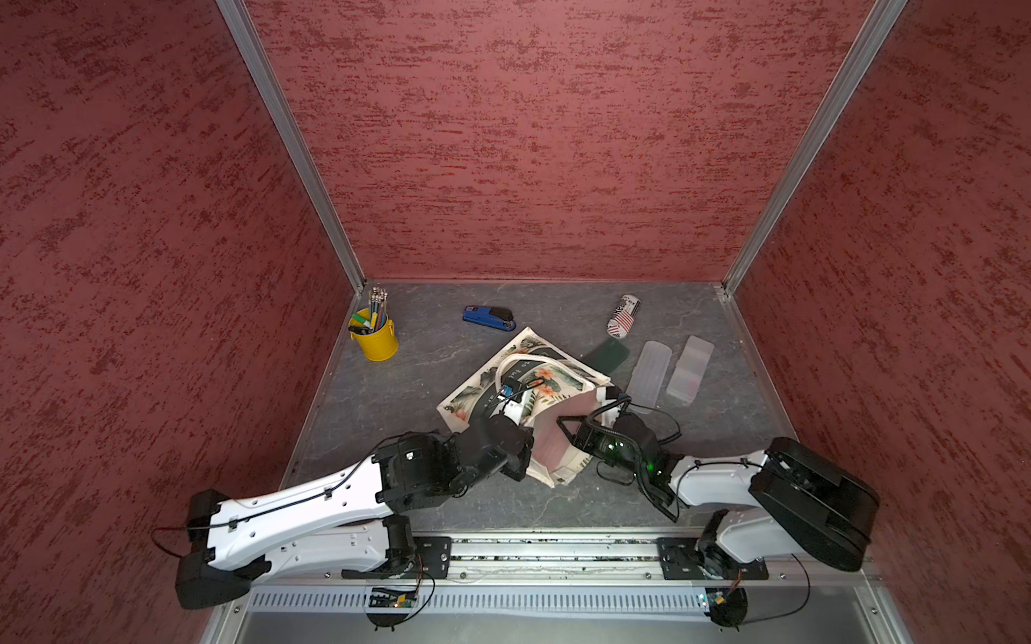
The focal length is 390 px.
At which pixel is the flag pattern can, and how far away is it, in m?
(619, 326), 1.088 m
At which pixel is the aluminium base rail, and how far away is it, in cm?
(448, 587), 73.2 cm
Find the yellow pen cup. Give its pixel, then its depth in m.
(370, 326), 0.989 m
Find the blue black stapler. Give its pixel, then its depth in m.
(497, 317), 1.101 m
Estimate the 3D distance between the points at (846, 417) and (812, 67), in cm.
73.1
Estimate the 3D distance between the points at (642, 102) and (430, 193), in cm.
55.0
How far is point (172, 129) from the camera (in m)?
0.609
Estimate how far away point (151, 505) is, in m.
0.582
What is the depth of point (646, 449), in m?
0.654
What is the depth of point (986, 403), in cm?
57.6
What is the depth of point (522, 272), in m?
1.247
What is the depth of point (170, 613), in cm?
61.7
